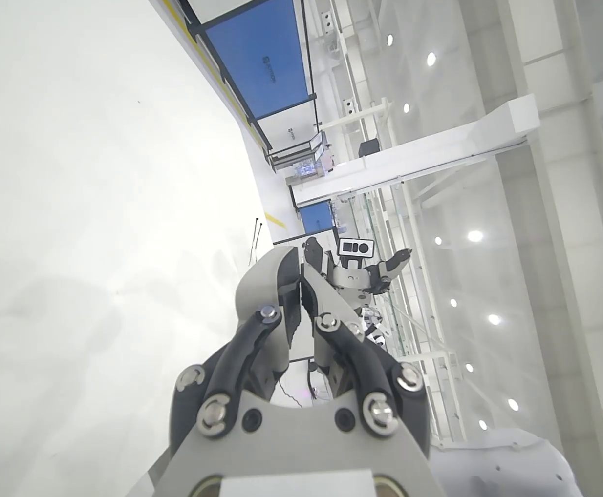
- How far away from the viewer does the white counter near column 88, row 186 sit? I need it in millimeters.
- 180 millimeters
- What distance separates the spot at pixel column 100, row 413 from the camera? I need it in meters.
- 0.137 meters
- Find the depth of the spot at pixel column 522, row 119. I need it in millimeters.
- 2885 millimeters
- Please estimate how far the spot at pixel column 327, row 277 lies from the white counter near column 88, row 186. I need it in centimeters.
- 26.7 centimeters
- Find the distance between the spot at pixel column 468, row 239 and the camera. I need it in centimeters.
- 410.1 centimeters
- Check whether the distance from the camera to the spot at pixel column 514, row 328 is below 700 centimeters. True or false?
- true
